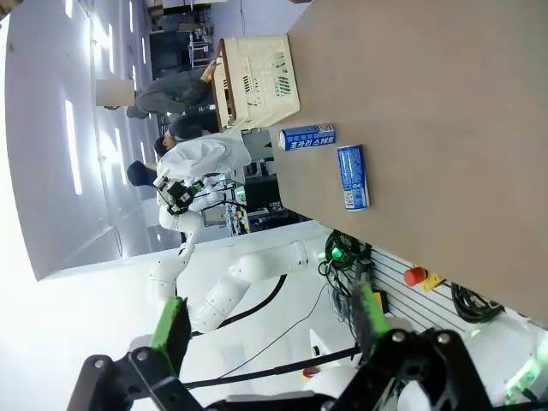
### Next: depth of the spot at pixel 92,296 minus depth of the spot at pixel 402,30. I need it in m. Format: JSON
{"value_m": 1.27}

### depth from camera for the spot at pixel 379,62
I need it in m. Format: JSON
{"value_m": 0.49}

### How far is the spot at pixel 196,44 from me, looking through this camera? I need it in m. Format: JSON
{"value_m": 5.04}

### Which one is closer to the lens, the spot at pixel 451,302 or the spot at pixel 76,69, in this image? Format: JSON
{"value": "spot at pixel 451,302"}

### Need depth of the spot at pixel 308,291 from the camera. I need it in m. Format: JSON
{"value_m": 1.88}

